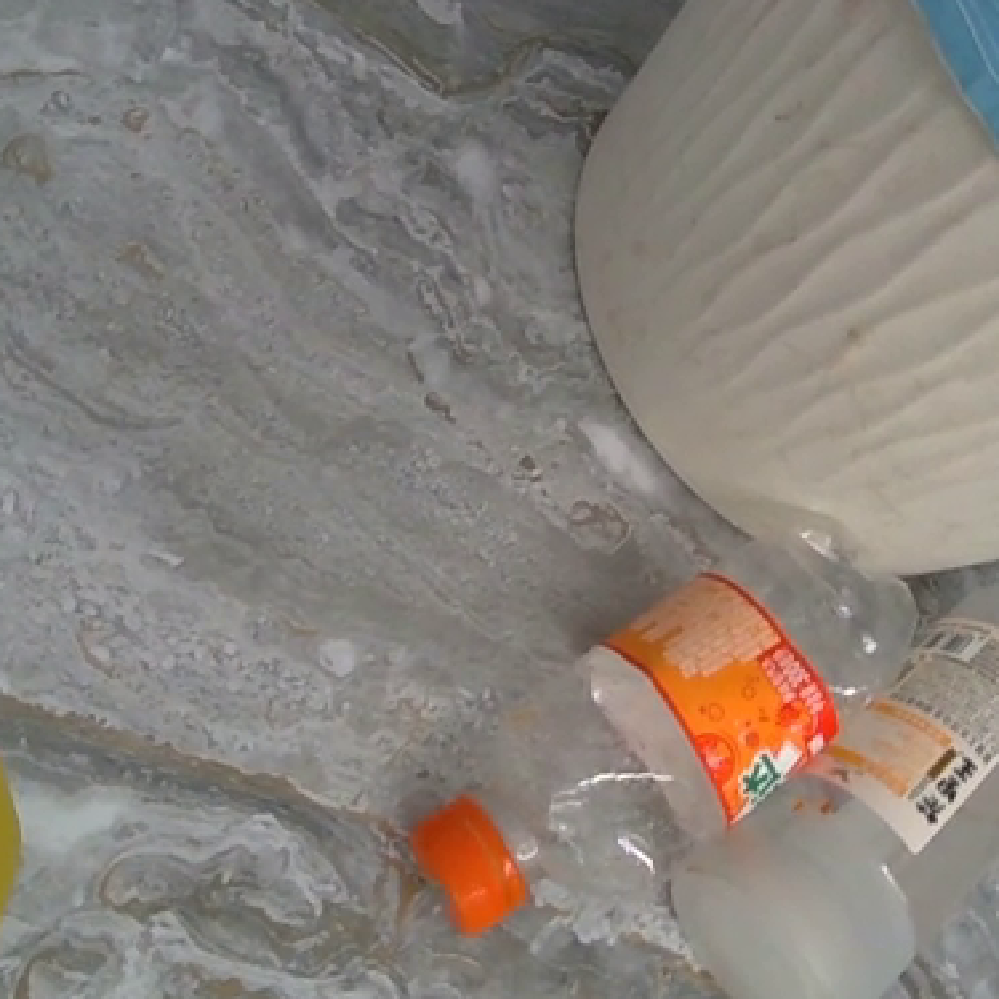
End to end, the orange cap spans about 30 millimeters.
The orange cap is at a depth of 253 millimeters.
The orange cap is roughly 19 millimeters across.
